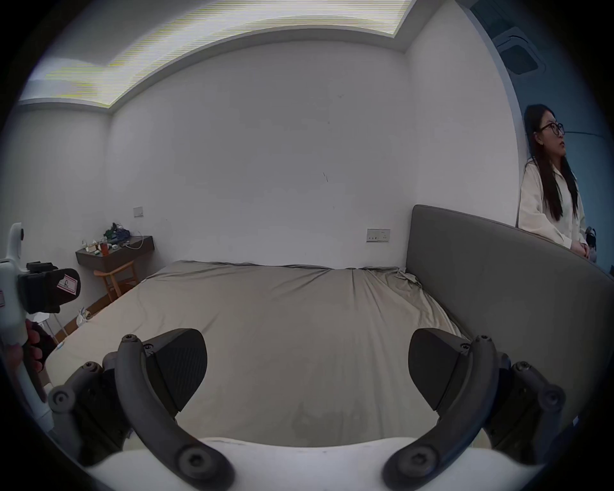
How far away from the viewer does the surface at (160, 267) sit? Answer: 1.447 m
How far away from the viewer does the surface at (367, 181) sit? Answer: 1.156 m
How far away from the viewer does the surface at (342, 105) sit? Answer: 1.003 m
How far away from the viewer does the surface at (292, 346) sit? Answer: 0.626 m
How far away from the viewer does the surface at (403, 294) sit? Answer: 0.954 m
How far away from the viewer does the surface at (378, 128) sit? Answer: 1.036 m
